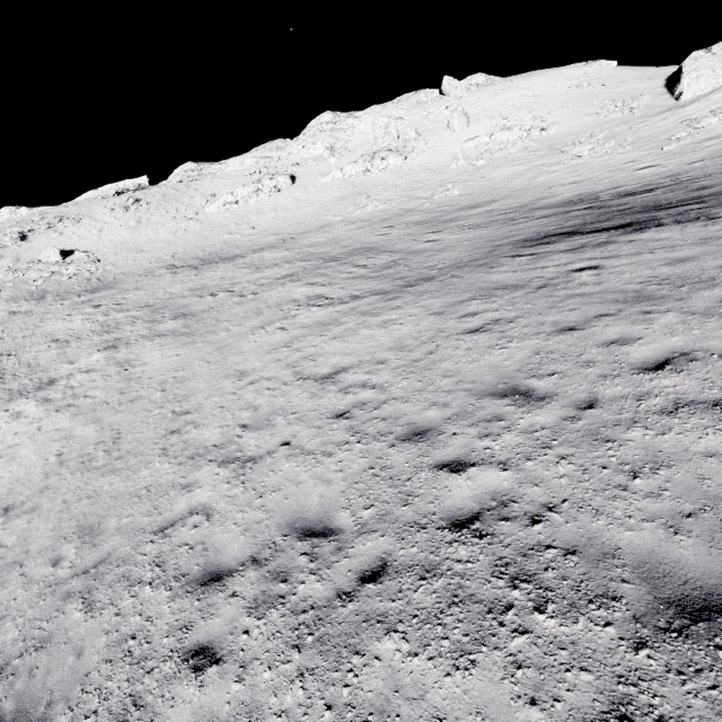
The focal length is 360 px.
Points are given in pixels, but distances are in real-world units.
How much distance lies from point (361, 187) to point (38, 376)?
126 ft

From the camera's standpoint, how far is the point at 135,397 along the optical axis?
46.2 ft

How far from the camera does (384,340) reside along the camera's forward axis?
11039 mm

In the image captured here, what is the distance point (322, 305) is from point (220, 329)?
212 inches

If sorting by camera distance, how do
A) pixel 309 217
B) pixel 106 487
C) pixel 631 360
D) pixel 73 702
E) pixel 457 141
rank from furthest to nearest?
pixel 457 141, pixel 309 217, pixel 106 487, pixel 631 360, pixel 73 702

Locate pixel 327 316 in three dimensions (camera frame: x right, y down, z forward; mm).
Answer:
(-1374, -1840, 14906)

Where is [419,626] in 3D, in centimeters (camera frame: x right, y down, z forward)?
(62, 283, 385)

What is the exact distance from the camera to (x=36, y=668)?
17.7ft

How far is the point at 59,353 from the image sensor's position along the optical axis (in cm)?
2058

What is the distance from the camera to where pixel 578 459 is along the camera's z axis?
16.3ft

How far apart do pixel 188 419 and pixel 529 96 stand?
59.3 m

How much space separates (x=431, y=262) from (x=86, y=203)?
58.2 metres

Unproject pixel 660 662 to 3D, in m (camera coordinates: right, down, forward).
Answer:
(2.44, 2.46, 2.94)

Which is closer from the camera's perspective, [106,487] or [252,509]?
[252,509]

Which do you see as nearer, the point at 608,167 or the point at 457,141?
the point at 608,167

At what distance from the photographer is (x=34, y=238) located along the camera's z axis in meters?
44.4

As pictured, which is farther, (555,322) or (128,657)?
(555,322)

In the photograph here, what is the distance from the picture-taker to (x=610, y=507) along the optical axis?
425 centimetres

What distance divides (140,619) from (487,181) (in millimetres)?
41612

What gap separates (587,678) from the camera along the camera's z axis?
301cm

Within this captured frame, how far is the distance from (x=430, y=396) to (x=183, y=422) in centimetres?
779

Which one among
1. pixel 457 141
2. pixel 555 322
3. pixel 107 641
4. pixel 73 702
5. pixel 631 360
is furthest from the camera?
pixel 457 141

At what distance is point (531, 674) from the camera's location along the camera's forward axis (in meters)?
3.16
